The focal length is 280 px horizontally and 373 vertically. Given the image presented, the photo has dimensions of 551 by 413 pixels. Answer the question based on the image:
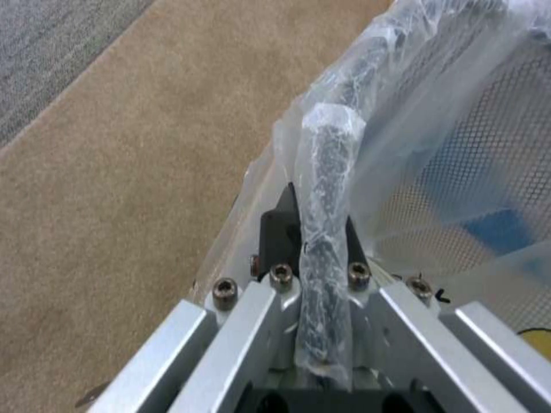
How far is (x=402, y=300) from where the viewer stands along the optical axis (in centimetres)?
8.0

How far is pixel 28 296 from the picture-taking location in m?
0.332

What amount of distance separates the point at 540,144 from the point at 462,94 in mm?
55

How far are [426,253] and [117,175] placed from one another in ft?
1.409

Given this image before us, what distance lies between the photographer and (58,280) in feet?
1.142

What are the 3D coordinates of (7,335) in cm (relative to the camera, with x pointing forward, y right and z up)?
(31.2, -30.8, -10.9)

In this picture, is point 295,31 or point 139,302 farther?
point 295,31

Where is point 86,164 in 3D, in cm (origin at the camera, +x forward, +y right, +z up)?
(42.1, -29.3, 5.1)

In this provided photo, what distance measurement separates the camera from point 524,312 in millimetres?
202

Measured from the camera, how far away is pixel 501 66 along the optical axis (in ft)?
0.492

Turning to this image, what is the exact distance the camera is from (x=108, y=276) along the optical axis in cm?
36.8

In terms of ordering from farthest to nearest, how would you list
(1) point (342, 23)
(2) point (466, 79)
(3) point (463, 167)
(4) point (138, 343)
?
(1) point (342, 23) > (4) point (138, 343) > (3) point (463, 167) > (2) point (466, 79)

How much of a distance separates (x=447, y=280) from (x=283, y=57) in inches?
22.27

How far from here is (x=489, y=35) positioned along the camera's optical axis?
13.6cm

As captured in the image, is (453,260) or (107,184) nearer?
(453,260)

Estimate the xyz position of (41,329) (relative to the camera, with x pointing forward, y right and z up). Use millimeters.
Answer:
(323, -279, -108)

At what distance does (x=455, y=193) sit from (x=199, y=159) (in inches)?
15.43

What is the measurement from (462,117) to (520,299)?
118mm

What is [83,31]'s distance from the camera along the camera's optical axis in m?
0.531

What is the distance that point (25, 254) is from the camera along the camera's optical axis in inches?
13.72

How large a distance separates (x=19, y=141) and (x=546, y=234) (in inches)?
24.08

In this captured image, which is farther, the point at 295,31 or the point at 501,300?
the point at 295,31

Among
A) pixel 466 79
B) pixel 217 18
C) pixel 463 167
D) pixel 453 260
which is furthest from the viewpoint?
pixel 217 18
